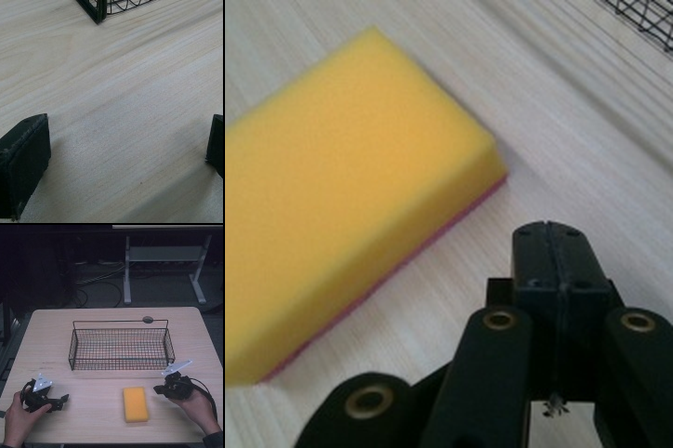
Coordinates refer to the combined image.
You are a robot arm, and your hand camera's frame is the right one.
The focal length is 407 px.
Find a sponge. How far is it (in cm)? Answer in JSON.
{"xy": [306, 200], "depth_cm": 12.4}
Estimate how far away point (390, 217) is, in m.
0.12
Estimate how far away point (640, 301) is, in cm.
13.2
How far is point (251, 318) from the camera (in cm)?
11.3
